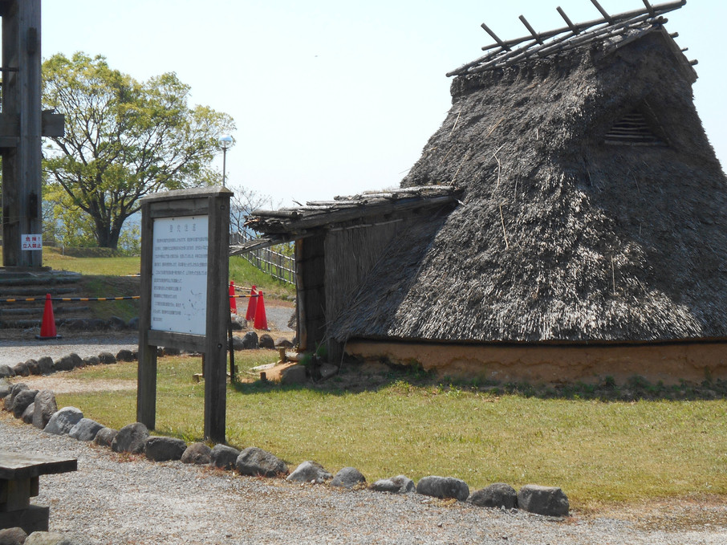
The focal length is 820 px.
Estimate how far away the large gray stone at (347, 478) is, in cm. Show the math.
Edges: (331, 485), (361, 472)
Physical size ~ 25.3 cm
Apparent size = sqrt((361 - 331)**2 + (485 - 472)**2) = 33 px
Distance from the camera = focal length * physical size / apparent size = 820 * 25.3 / 33 = 628.7 cm
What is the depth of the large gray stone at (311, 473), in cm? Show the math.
Edges: (287, 475), (331, 476)
Physical size ~ 34.9 cm
Apparent size = sqrt((331 - 287)**2 + (476 - 475)**2) = 44 px
Distance from the camera = focal length * physical size / apparent size = 820 * 34.9 / 44 = 650.4 cm
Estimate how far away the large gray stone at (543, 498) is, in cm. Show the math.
Edges: (517, 498), (569, 503)
Physical size ~ 36.8 cm
Apparent size = sqrt((569 - 517)**2 + (503 - 498)**2) = 52 px
Distance from the camera = focal length * physical size / apparent size = 820 * 36.8 / 52 = 580.3 cm
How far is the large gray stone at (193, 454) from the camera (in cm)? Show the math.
Edges: (181, 455), (210, 455)
Physical size ~ 25.4 cm
Apparent size = 210 - 181 = 29 px
Distance from the camera = focal length * physical size / apparent size = 820 * 25.4 / 29 = 718.2 cm
